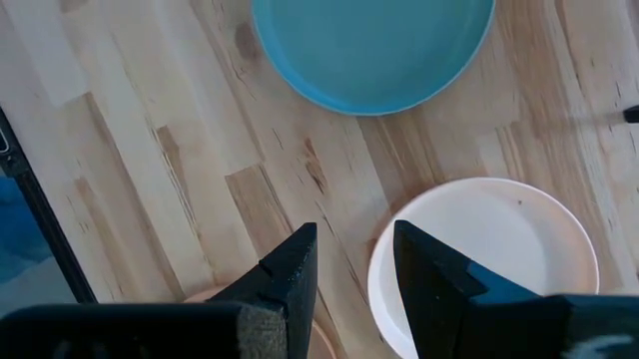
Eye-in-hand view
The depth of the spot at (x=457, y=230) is 0.287 m.
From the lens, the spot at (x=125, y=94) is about 0.300 m away.
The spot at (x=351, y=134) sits 0.284 m from the camera.
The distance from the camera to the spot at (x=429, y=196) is 0.277 m.
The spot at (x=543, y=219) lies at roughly 0.278 m from the camera.
